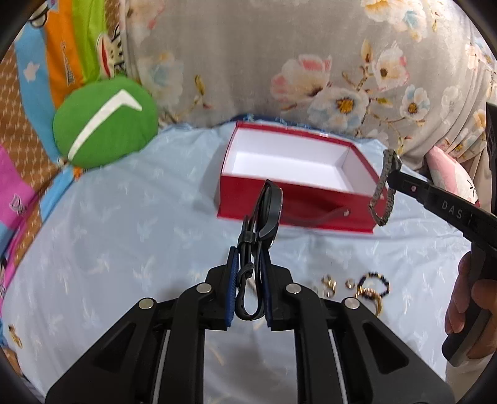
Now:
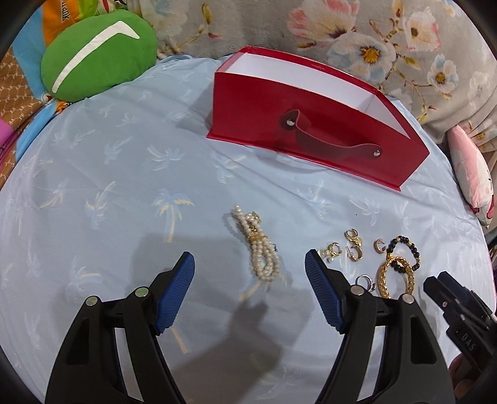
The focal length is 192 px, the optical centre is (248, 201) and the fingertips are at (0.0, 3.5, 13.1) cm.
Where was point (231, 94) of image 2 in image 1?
[231, 190]
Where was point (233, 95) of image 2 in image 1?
[233, 191]
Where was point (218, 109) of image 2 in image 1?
[224, 198]
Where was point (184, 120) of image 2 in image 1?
[196, 201]
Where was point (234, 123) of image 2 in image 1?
[236, 207]
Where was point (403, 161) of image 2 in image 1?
[371, 212]
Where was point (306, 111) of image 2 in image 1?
[288, 194]
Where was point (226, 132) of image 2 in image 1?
[231, 212]
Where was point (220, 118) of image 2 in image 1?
[226, 204]
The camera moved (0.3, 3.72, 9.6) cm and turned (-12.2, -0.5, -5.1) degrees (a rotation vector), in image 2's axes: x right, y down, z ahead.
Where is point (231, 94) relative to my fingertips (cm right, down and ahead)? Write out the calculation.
Match in image 1: (231, 190)
Lens distortion: too large to triangulate
Depth: about 19.1 cm
Right of the camera: about -1.9 cm
Down from the camera: about -12.1 cm
Offset = (right, down, depth) - fingertips = (-1.9, -12.1, 19.1) - (0.0, 3.5, 13.1) = (-1.9, -15.6, 6.0) cm
Between the fingers? no
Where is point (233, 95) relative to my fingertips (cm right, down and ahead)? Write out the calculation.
Match in image 1: (233, 191)
Lens distortion: too large to triangulate
Depth: about 19.2 cm
Right of the camera: about -1.7 cm
Down from the camera: about -11.9 cm
Offset = (right, down, depth) - fingertips = (-1.7, -11.9, 19.2) - (0.0, 3.5, 13.1) = (-1.7, -15.4, 6.1) cm
Between the fingers? no
